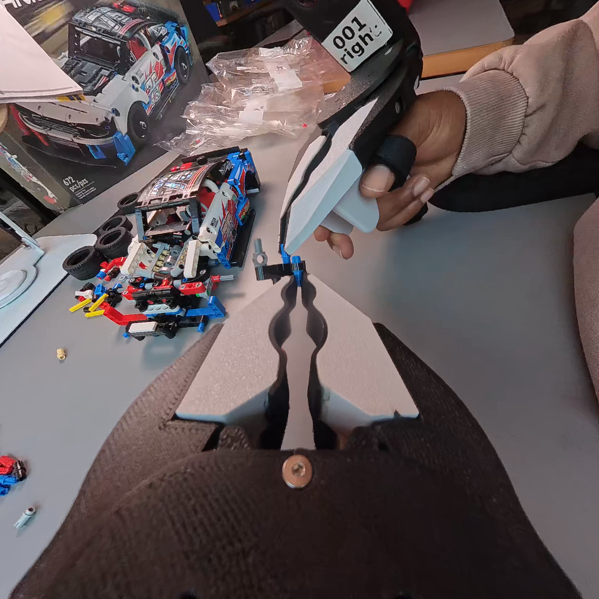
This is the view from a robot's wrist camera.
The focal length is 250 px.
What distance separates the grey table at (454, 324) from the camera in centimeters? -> 18.4
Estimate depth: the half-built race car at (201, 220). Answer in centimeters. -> 25.1
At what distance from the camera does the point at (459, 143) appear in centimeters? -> 19.2
